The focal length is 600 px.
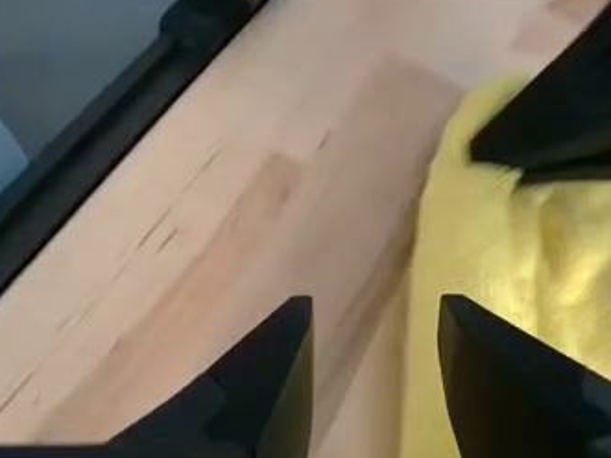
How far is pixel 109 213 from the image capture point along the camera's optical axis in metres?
0.179

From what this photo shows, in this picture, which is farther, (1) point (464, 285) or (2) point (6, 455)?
(1) point (464, 285)

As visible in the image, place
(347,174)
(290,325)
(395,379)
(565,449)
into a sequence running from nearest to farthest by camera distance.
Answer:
(565,449) → (290,325) → (395,379) → (347,174)

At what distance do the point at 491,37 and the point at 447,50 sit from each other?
25 millimetres

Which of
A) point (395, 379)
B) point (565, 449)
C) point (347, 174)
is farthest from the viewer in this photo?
point (347, 174)

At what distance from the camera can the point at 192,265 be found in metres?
0.176

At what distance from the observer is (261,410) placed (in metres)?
0.065

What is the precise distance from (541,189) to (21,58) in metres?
0.862

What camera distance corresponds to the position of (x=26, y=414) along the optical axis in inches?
5.83

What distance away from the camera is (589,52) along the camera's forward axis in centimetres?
16.4

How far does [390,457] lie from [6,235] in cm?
12.3

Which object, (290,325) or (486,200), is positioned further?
(486,200)

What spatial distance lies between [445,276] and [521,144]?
45 millimetres

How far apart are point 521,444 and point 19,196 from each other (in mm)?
157

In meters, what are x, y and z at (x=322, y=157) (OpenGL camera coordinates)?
(0.006, 0.024, -0.203)

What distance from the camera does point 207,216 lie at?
0.184 meters

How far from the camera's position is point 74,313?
16.3cm

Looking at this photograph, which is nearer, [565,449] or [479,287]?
[565,449]

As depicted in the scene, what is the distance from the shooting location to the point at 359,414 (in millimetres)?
162

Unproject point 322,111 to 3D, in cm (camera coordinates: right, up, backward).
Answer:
(0.6, 4.2, -21.4)

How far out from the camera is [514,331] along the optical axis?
0.284 feet

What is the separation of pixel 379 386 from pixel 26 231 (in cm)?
11.0

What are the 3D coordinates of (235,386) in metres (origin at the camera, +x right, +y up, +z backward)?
(-0.008, -0.018, -0.070)
